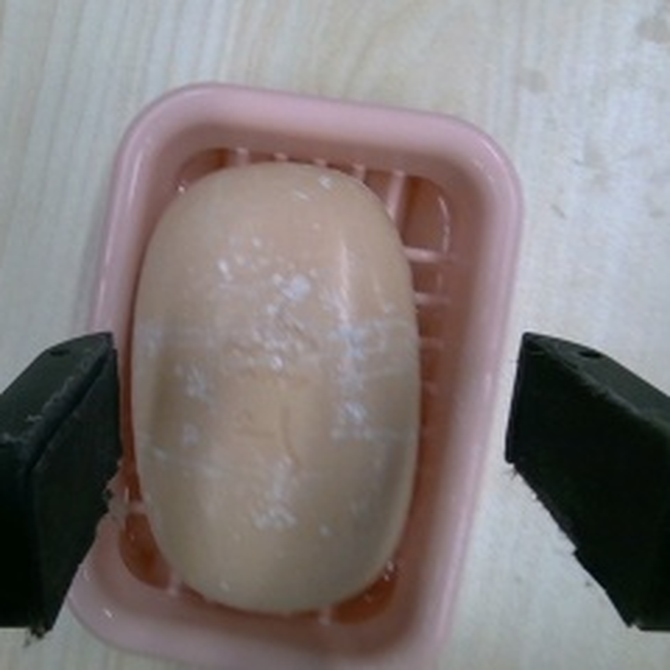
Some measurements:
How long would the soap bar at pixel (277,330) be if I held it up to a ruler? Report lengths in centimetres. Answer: I make the soap bar at pixel (277,330) about 9.0 cm.
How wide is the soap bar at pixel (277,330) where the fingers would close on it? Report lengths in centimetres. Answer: Looks like 5.6 cm.
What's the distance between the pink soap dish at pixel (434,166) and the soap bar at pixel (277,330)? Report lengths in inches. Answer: That's roughly 2.0 in.
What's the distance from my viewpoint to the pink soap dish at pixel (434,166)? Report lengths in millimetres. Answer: About 129 mm.
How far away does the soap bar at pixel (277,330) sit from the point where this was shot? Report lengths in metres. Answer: Roughly 0.112 m from the viewpoint.
